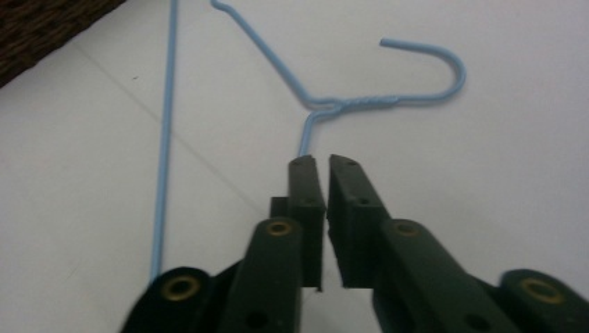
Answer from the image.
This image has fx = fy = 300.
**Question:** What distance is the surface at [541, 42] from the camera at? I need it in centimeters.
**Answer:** around 19.5 cm

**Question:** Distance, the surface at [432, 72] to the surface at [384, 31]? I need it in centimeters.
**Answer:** around 5.0 cm

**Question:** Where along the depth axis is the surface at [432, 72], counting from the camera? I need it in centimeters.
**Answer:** around 19.5 cm

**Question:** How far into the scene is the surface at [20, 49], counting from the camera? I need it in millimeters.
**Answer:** around 236 mm

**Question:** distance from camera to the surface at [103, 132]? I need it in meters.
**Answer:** around 0.208 m

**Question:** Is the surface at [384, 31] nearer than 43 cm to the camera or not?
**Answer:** yes

